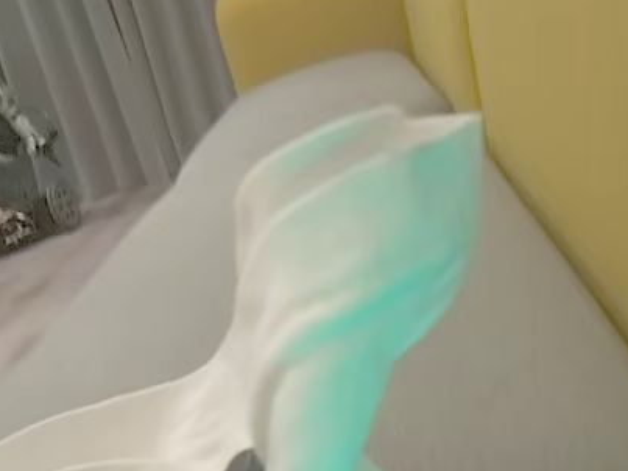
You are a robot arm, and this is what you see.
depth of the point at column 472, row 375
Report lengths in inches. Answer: 18.9 in
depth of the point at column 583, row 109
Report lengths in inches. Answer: 25.2 in
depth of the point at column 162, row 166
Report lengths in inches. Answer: 144.3 in
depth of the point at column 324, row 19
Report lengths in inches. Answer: 103.6 in
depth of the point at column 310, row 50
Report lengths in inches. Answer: 105.2 in
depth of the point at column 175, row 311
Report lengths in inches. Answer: 27.6 in
